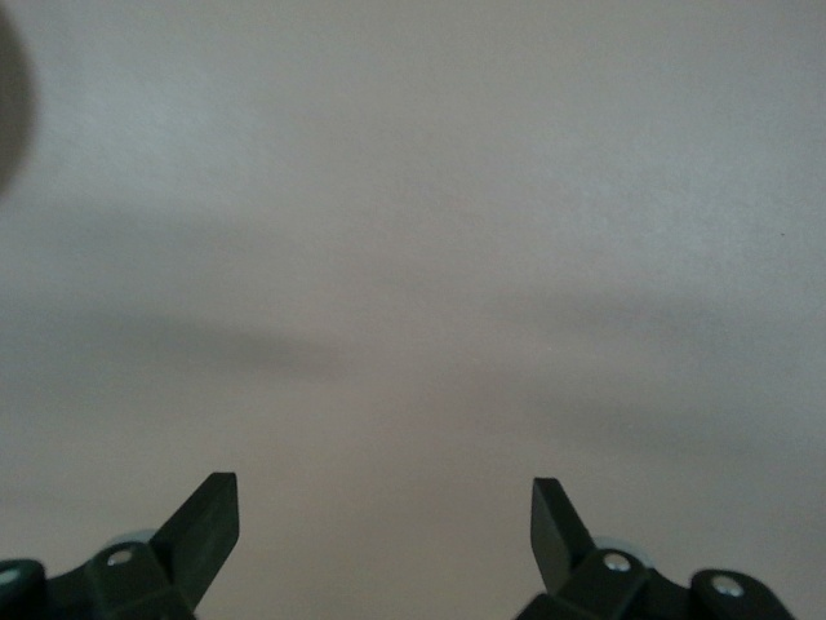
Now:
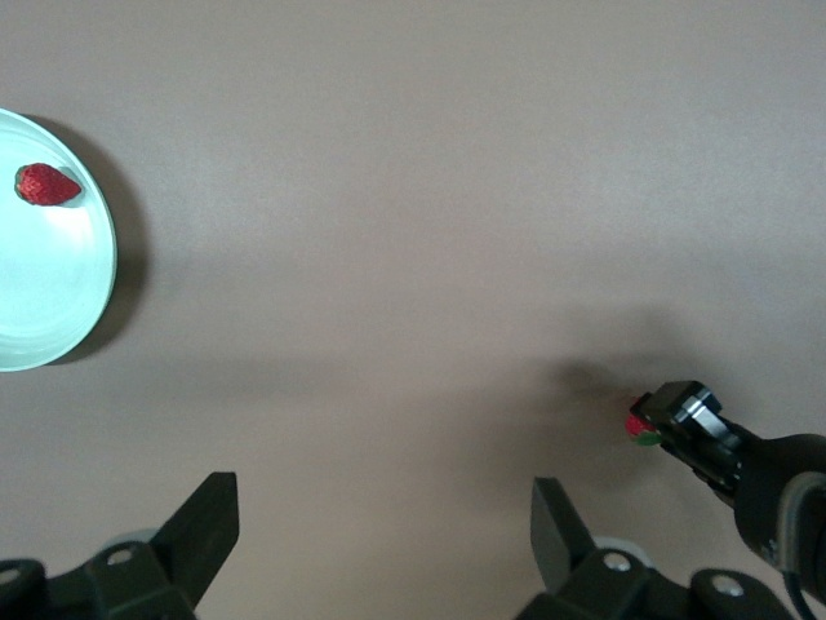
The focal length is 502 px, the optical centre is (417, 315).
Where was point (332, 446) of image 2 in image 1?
[212, 367]
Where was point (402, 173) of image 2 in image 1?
[326, 84]
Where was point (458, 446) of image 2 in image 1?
[346, 387]
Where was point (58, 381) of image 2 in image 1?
out of view
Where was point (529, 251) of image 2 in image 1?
[448, 191]
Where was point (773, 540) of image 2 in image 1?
moved
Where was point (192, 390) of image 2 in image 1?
[66, 284]
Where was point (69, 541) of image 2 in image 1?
out of view
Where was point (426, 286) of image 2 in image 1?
[335, 210]
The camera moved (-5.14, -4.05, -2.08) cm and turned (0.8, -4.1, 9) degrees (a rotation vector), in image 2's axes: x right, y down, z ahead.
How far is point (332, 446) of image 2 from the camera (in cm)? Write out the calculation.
In image 1: (212, 367)
Lens distortion: small
Corrected for the turn = (212, 367) rotated by (-0.8, 4.1, -9) degrees = (263, 401)
Disparity in x = 263 - 332 = -69 px
Pixels from centre = 263 - 417 = -154 px
Depth = (focal length · move right - pixels from centre · move ahead) / disparity = (502 · (-5.14) - (-154) · (-2.08)) / (-69) = (-2580.28 - 320.32) / (-69) = -2900.6 / (-69) = 42.0 cm
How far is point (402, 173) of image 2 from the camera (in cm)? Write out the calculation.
In image 1: (326, 84)
Lens distortion: small
Corrected for the turn = (326, 84) rotated by (-0.8, 4.1, -9) degrees = (329, 109)
Disparity in x = 329 - 402 = -73 px
Pixels from centre = 329 - 417 = -88 px
Depth = (focal length · move right - pixels from centre · move ahead) / disparity = (502 · (-5.14) - (-88) · (-2.08)) / (-73) = (-2580.28 - 183.04) / (-73) = -2763.32 / (-73) = 37.9 cm
